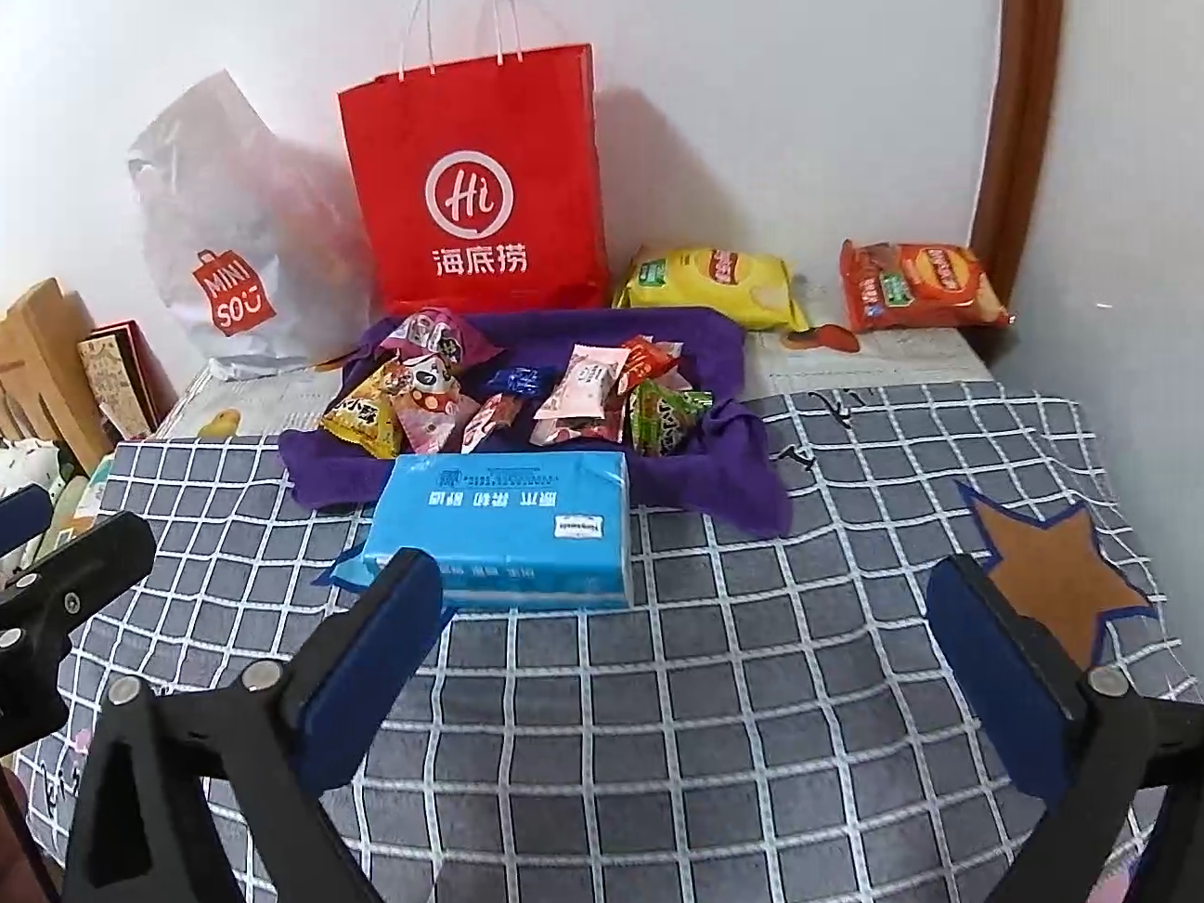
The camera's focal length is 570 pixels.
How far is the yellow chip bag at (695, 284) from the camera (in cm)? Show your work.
True span ≈ 16.6 cm
Edges: (627, 276), (792, 296)
Span in the image = √((792 - 627)² + (296 - 276)²) = 166 px
Distance from the camera = focal length × true span / span in the image = 570 × 16.6 / 166 = 57.0 cm
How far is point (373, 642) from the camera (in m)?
0.078
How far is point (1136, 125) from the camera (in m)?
0.370
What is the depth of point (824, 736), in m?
0.254
